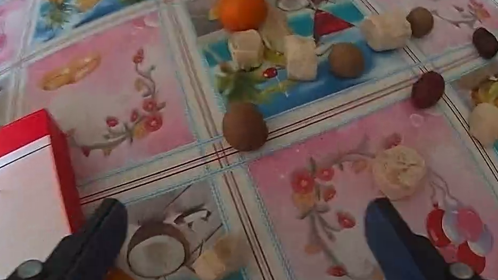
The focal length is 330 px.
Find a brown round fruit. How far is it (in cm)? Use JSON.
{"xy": [243, 128], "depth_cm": 16.4}
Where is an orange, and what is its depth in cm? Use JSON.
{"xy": [240, 8], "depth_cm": 20.5}
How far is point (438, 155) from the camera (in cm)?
16.2
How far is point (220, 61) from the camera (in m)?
0.213
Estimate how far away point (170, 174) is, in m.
0.172
